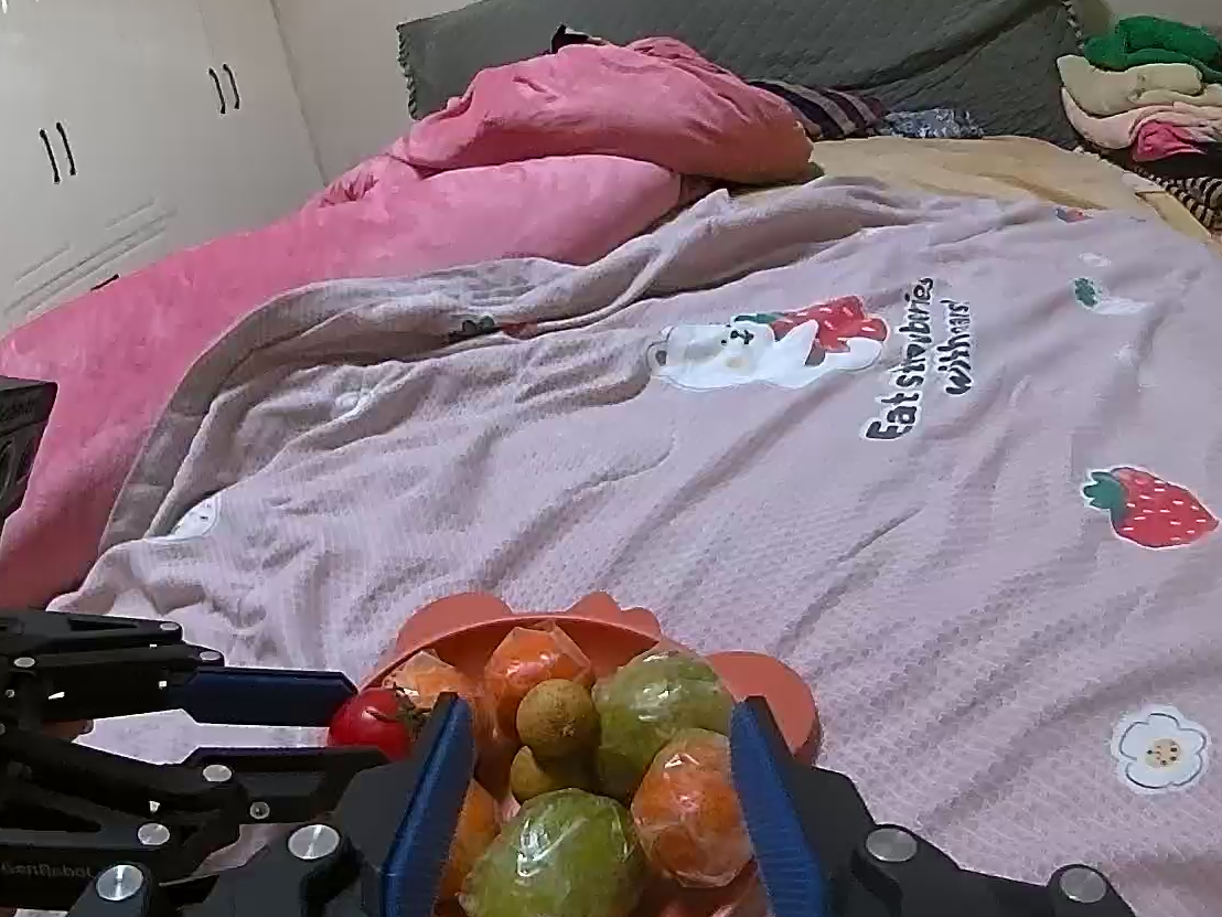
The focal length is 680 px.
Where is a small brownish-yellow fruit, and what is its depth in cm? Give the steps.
Position in the image: (555, 717)
Edges: (516, 719), (598, 719)
Apparent size = 598 − 516 = 82 px
Actual size ≈ 2.4 cm
Depth = focal length × actual size ÷ apparent size = 680 × 2.4 ÷ 82 = 19.9 cm
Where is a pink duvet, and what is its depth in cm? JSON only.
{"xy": [580, 125], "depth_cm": 74.5}
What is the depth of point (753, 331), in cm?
42.8
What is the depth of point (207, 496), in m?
0.402
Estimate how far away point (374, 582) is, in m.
0.291
